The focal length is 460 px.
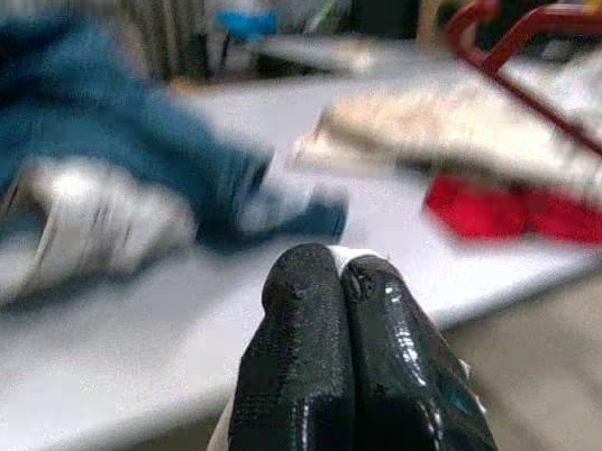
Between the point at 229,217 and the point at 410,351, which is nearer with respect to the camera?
the point at 410,351

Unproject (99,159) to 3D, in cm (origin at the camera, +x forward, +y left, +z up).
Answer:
(30.7, 13.6, 4.4)

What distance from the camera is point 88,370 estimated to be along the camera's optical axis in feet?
0.869

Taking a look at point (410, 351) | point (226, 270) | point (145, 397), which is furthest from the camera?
point (226, 270)

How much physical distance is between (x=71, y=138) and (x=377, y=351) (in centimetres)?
31.7

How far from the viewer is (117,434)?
0.232m

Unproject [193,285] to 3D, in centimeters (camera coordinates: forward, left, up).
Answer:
(33.2, 7.8, -4.4)

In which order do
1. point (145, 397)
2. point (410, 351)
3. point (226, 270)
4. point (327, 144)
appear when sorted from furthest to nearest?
point (327, 144), point (226, 270), point (145, 397), point (410, 351)

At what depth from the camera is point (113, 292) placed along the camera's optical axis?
32.3 centimetres

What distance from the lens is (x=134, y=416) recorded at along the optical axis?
0.785ft

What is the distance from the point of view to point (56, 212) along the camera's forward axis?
0.269m

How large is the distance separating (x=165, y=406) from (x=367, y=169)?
34.7 centimetres

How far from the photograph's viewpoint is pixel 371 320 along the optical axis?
68 mm

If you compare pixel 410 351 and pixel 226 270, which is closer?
pixel 410 351

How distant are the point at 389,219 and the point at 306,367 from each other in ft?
1.195

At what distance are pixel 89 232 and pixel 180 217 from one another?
67mm

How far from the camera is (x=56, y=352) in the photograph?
27.6 cm

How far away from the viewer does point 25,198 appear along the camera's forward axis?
28.7cm

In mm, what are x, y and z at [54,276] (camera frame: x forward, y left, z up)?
(286, 155, -32)

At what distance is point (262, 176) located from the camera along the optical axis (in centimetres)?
35.8

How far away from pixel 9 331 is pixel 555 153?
495mm

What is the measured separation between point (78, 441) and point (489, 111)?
0.558m

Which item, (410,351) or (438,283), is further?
(438,283)
